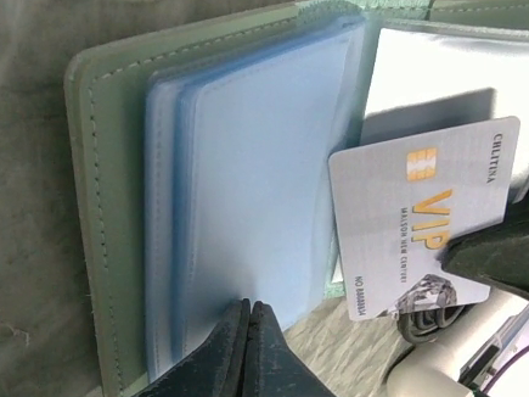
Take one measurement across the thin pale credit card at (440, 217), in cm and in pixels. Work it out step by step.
Actual span ~ 5.4 cm
Edge pixels: (338, 233), (505, 208)
Span in pixels = sqrt((505 - 338)**2 + (233 - 208)**2) = 169 px
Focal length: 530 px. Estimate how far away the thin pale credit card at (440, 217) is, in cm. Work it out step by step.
Depth = focal length * actual span / span in pixels = 530 * 5.4 / 169 = 16.9 cm
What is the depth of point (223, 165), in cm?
11.0
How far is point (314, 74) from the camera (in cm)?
12.0
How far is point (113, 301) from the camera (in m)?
0.114
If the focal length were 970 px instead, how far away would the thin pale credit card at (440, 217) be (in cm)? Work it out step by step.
Depth = focal length * actual span / span in pixels = 970 * 5.4 / 169 = 31.0 cm
